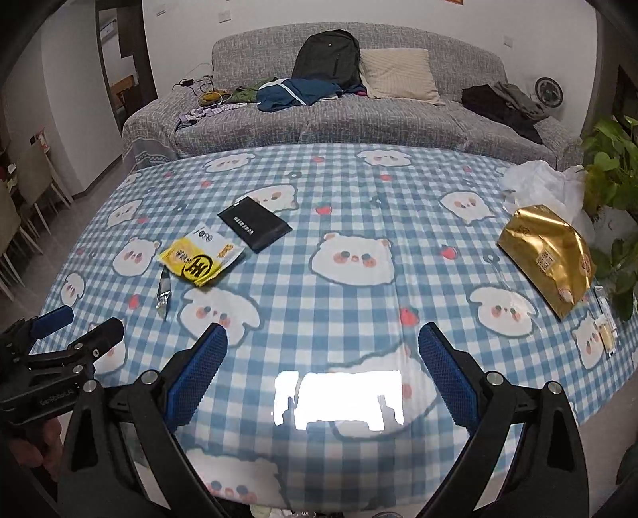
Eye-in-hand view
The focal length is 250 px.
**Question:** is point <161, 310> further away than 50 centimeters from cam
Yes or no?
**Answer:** No

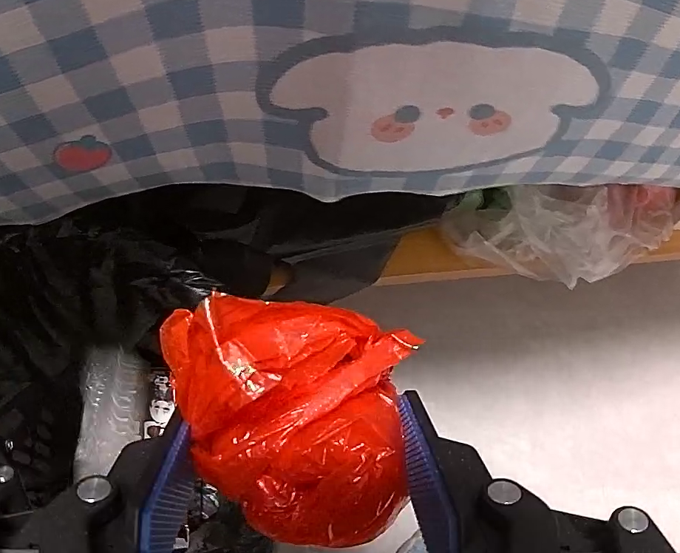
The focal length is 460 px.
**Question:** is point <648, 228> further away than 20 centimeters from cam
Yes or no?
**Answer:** Yes

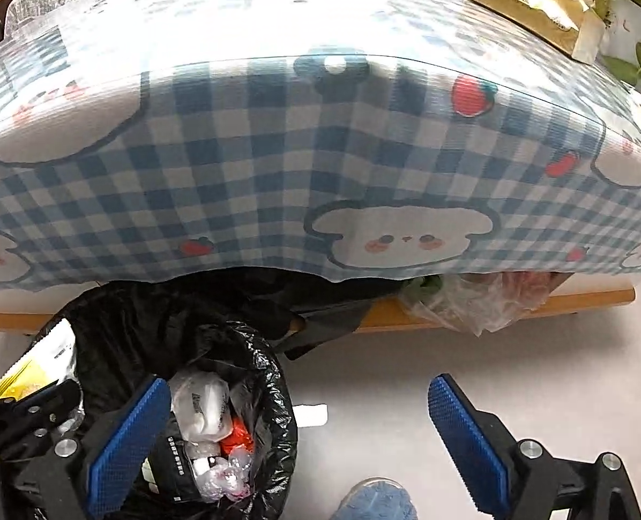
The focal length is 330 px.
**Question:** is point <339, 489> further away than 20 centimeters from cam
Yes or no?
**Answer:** Yes

